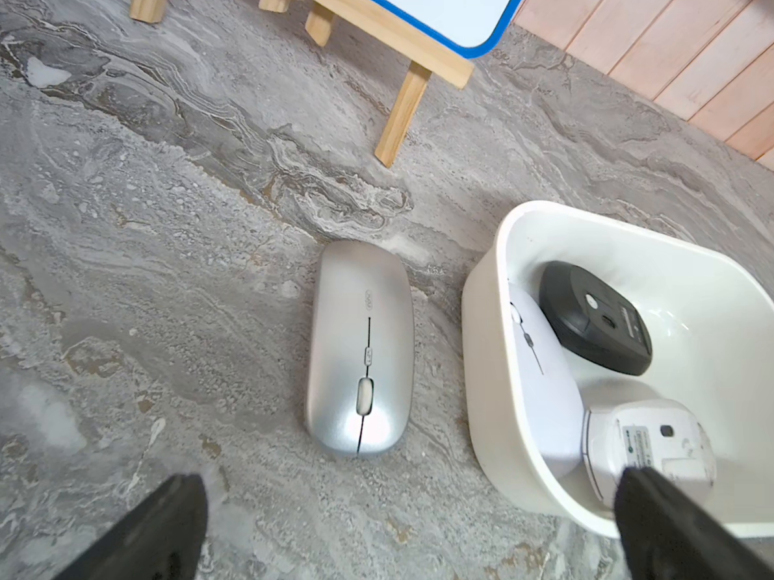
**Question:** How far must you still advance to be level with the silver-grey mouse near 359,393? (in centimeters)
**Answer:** 9.5 centimeters

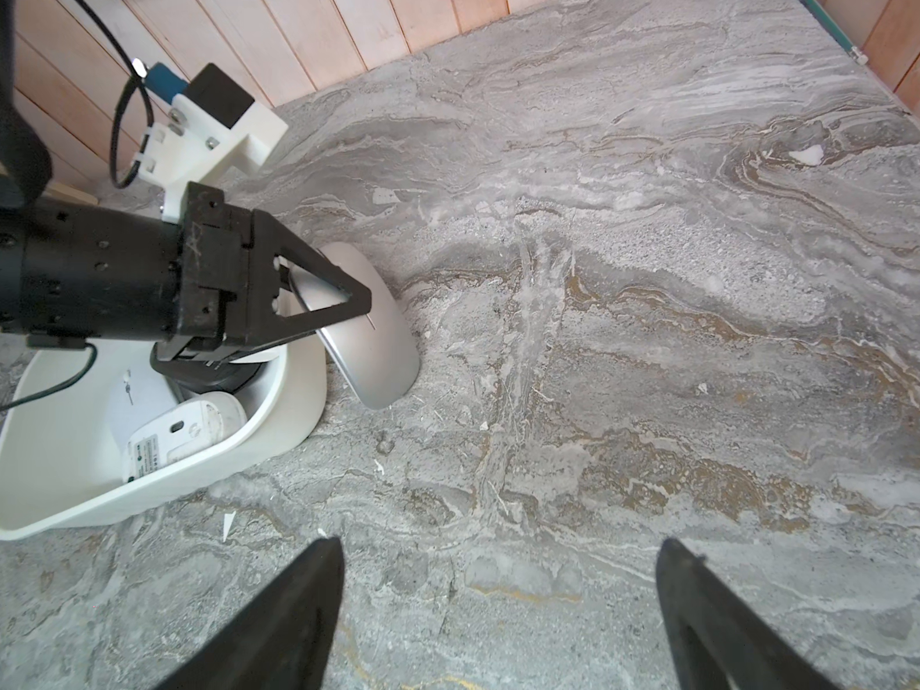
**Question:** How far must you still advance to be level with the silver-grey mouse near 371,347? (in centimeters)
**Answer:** 17.8 centimeters

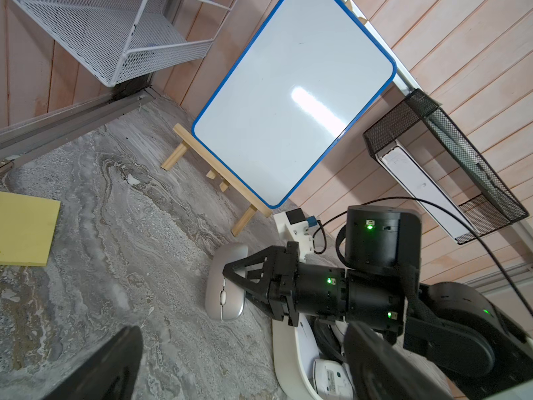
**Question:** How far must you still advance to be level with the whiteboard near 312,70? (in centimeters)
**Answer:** 34.5 centimeters

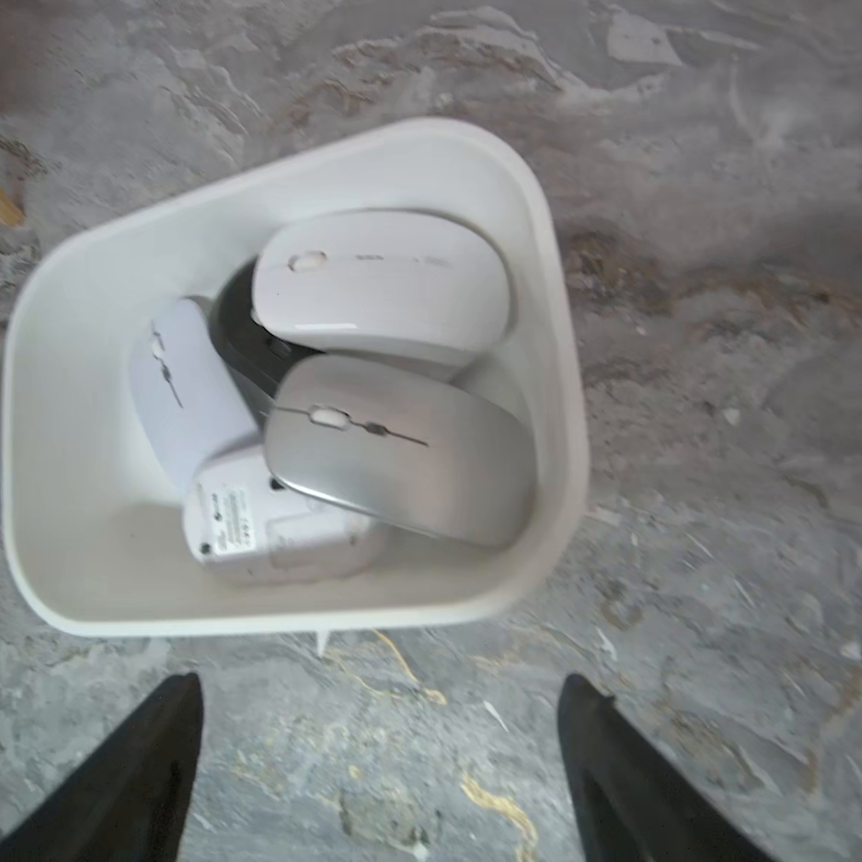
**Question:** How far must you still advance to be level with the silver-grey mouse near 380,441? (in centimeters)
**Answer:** 9.9 centimeters

